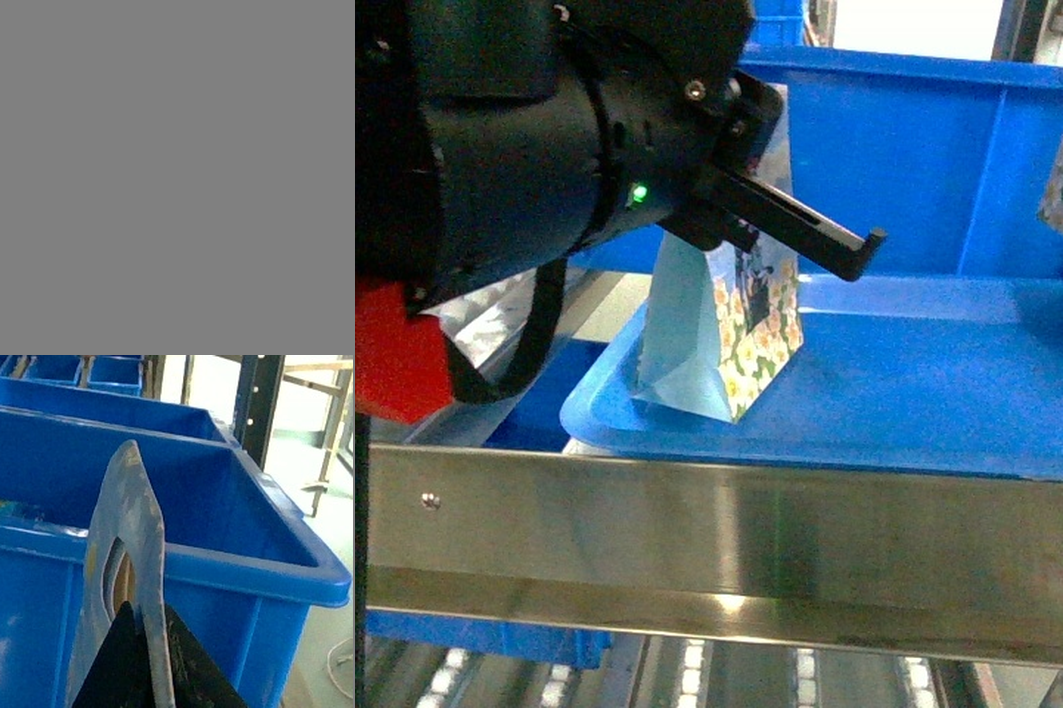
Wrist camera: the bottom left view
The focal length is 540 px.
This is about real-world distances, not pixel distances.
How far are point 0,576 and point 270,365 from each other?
0.563 metres

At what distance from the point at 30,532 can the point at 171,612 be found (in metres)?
0.188

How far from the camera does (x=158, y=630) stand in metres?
0.084

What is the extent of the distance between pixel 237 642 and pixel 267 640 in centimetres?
1.7

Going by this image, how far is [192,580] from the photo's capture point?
0.275 metres

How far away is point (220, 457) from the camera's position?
62.2 centimetres

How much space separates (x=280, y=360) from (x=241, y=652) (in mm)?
534

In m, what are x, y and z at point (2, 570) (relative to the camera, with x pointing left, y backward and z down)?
(0.092, -0.274, 0.021)

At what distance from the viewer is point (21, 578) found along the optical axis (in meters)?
0.275

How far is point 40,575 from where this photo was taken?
27.4cm

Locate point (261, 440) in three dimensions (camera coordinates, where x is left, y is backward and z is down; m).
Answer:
(-0.117, -0.774, -0.130)

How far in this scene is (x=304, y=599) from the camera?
11.10 inches

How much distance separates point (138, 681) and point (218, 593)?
0.689 feet

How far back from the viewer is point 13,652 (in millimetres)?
294

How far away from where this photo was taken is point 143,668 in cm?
7.9

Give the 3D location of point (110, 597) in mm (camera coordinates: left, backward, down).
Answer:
(15, -122, 15)

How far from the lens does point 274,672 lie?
0.309 meters
